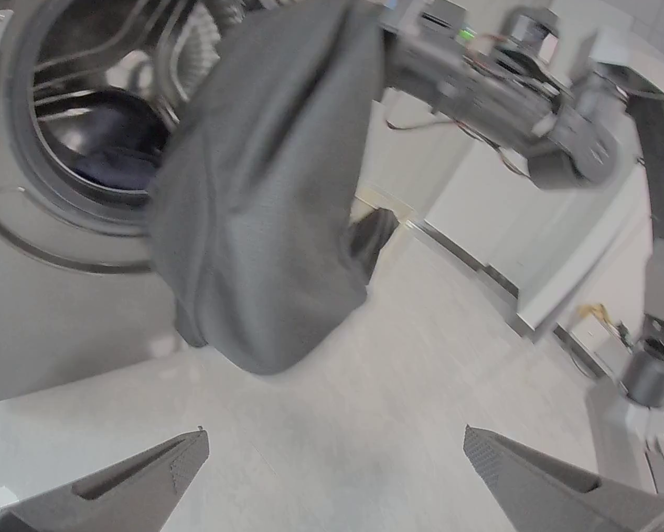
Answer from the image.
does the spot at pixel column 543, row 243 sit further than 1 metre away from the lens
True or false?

True

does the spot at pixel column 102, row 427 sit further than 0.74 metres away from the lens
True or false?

False

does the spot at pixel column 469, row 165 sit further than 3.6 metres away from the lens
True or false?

False

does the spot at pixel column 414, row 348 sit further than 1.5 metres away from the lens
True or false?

False

